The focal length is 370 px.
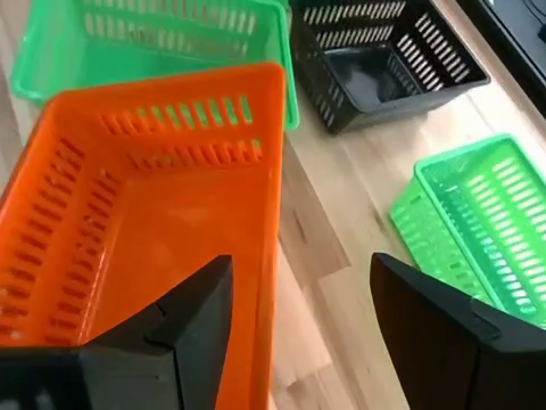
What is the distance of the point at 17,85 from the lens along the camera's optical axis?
0.18 metres

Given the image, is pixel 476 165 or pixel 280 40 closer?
pixel 280 40

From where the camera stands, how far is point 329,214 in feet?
0.88

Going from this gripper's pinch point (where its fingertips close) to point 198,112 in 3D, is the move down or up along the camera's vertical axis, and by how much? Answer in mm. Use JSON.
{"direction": "up", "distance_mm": 63}

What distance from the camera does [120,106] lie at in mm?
176

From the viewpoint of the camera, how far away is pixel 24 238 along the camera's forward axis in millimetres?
155

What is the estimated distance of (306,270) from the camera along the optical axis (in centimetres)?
24.4

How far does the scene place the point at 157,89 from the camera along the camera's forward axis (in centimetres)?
16.8

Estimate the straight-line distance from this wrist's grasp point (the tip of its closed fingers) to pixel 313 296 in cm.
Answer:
13.6

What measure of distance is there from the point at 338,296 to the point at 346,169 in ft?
0.33

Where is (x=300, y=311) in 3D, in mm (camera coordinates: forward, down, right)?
(231, 66, 17)

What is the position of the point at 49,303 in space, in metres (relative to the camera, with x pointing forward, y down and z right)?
(0.166, 0.045, -0.101)

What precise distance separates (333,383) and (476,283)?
109 mm

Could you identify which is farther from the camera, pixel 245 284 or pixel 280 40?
pixel 280 40

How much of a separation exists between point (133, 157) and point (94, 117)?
1.17 inches

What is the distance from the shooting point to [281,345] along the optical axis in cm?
21.9

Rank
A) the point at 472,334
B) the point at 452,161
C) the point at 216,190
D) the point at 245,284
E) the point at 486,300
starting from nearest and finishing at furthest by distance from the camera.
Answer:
the point at 472,334
the point at 245,284
the point at 216,190
the point at 486,300
the point at 452,161

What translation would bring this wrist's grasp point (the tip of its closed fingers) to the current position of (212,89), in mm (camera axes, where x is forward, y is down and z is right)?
(59, -71, -38)

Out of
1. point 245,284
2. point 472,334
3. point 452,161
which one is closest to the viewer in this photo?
point 472,334

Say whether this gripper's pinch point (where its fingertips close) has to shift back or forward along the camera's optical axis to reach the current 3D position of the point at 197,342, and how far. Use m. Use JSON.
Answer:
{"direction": "back", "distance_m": 0.040}

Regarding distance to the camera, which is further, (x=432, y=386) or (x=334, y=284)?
(x=334, y=284)

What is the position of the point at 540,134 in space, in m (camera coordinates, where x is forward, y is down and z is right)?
(0.389, -0.074, 0.283)

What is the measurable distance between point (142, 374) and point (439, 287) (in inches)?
2.53

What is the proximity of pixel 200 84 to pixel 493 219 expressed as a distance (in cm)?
26.8

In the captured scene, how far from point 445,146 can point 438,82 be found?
0.07 meters

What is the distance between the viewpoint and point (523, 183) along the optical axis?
289 millimetres

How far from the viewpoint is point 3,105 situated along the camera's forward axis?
0.745 ft
